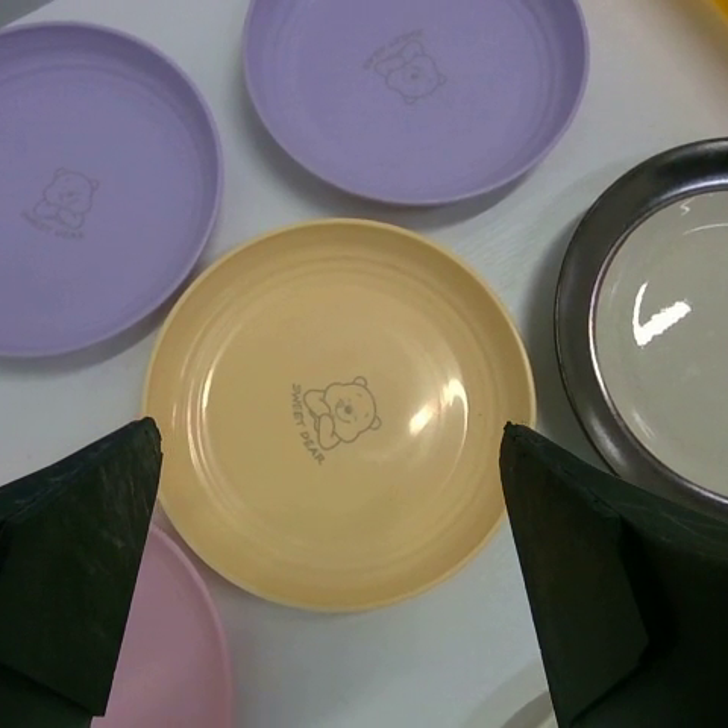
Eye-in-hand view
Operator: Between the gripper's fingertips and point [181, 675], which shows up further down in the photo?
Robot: Point [181, 675].
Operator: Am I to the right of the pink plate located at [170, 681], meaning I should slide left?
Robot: Yes.
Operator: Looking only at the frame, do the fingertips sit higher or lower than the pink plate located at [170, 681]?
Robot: Higher.
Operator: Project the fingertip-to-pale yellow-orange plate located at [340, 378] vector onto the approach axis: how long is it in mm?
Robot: Approximately 122 millimetres.
